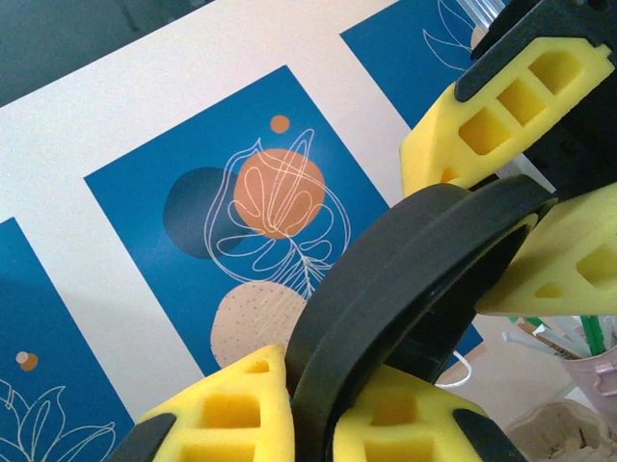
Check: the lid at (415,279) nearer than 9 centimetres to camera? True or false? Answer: True
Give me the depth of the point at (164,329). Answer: 60.4 centimetres
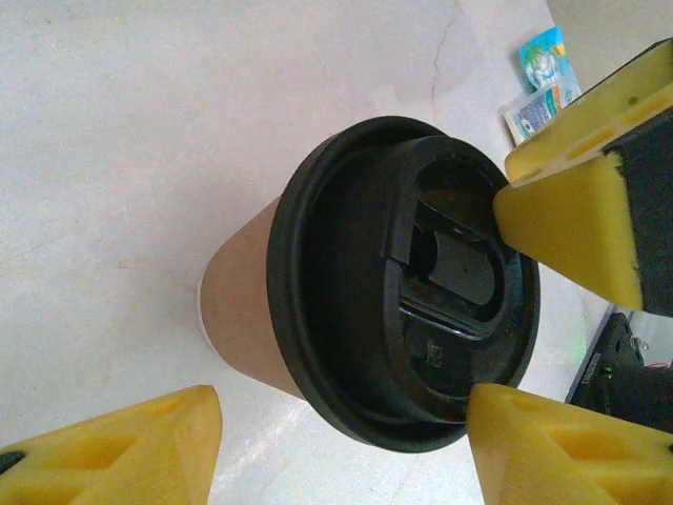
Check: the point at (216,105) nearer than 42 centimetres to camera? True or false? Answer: True
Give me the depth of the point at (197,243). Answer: 17.3 centimetres
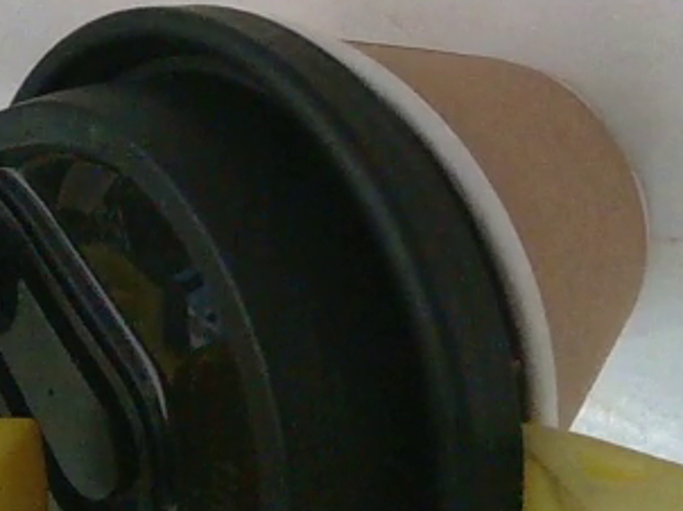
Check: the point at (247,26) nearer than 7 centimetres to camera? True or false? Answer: False
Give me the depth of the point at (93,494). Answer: 9.8 centimetres
